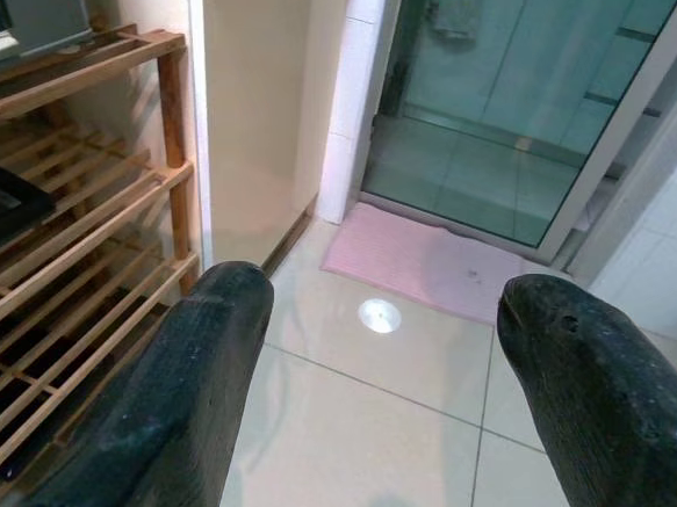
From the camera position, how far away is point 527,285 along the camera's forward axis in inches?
3.51

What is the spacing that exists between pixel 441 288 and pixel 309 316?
0.343 m

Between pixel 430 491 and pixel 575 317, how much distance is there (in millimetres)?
863

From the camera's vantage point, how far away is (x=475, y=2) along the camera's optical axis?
1021mm

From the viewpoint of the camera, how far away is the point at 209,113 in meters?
0.634

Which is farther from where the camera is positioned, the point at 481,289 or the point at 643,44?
the point at 481,289

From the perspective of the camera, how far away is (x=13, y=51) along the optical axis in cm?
39.2

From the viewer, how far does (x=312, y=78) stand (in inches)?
36.68

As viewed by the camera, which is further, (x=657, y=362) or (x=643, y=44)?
(x=643, y=44)

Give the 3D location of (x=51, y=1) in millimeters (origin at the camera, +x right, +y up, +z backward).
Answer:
(-260, 229, -418)

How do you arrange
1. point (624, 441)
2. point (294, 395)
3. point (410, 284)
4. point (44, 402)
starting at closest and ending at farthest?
point (624, 441), point (44, 402), point (294, 395), point (410, 284)

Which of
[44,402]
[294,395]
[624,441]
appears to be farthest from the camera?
[294,395]

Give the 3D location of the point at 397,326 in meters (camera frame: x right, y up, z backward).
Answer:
(0.135, -0.167, -1.054)

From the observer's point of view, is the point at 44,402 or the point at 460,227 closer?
the point at 44,402

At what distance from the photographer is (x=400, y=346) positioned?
3.339 ft

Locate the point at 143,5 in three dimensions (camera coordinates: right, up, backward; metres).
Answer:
(-0.236, 0.301, -0.555)

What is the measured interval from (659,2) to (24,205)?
1.129 meters

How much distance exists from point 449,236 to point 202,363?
1280mm

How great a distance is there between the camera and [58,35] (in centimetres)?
43.3

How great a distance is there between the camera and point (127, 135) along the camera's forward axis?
672 millimetres

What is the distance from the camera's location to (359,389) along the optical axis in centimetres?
93.7

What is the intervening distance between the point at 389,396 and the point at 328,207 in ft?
1.795

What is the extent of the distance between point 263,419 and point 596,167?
941mm
